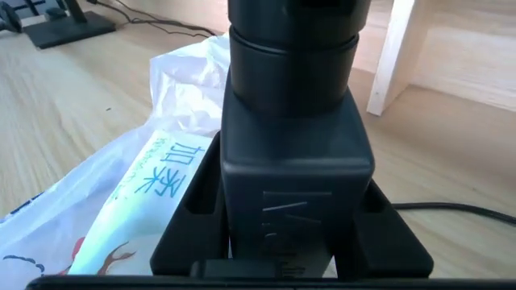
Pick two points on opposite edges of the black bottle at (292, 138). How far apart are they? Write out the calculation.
Real span: about 3.8 cm
Edges: (221, 138), (367, 138)
Span in the image = 367 - 221 = 146 px
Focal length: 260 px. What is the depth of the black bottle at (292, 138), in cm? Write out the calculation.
Distance = focal length * real span / span in the image = 260 * 3.8 / 146 = 6.8 cm
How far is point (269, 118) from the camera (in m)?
0.07
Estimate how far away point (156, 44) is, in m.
0.59
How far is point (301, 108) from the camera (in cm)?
6.9
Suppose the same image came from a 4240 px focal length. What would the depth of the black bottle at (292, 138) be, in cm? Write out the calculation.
Distance = focal length * real span / span in the image = 4240 * 3.8 / 146 = 110.4 cm
